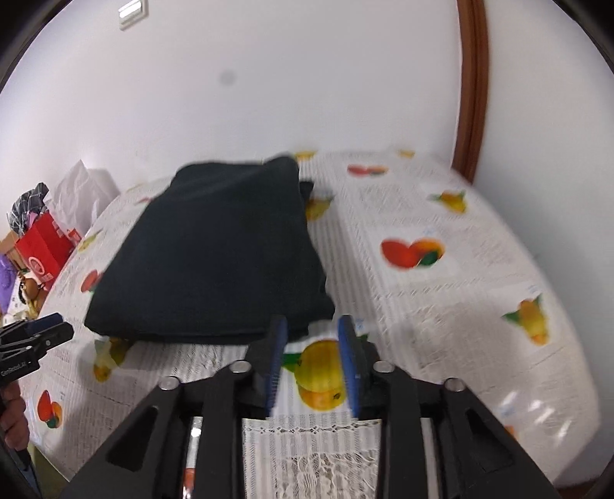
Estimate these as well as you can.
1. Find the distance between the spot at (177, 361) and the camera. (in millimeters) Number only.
177
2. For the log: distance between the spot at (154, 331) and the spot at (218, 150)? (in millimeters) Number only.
509
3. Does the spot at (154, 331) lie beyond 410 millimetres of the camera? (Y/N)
N
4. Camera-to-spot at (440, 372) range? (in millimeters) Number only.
162
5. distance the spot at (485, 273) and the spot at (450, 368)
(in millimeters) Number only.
144
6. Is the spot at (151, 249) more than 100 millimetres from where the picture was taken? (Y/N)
Y
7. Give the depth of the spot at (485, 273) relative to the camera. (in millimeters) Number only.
237
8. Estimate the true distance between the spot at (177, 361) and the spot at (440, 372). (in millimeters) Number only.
237
